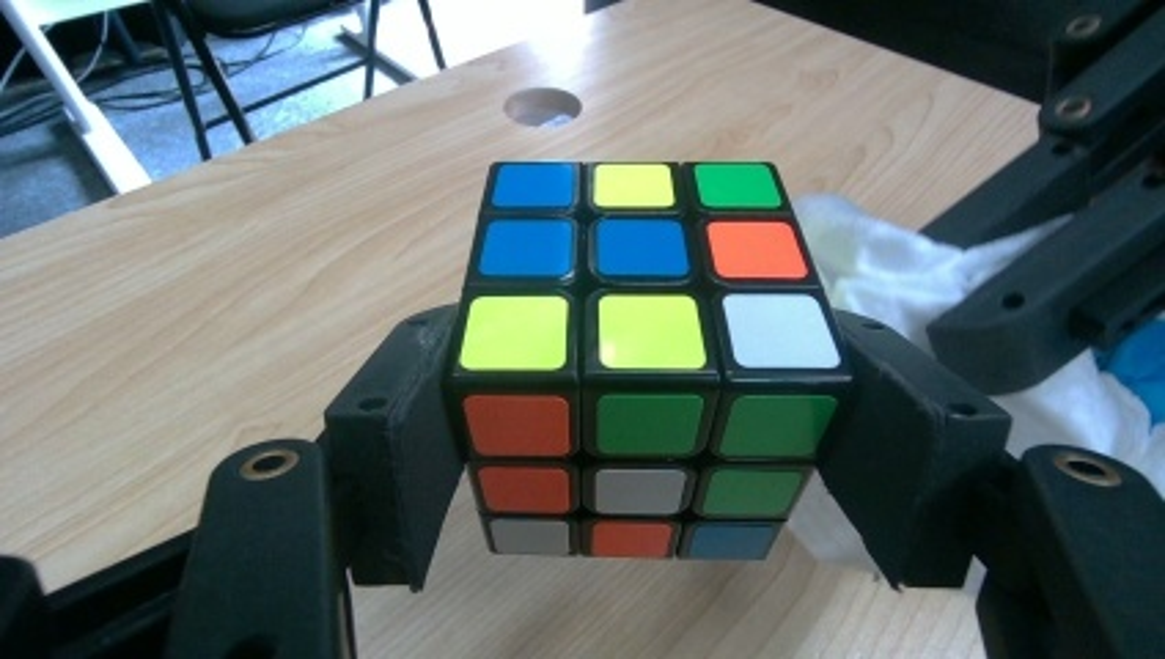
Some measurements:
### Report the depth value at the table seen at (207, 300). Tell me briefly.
Its depth is about 26.6 cm.

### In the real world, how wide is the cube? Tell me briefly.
Looks like 5.0 cm.

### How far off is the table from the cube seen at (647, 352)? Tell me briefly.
Around 26.1 cm, point to point.

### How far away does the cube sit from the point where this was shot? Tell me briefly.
7.5 cm or so.

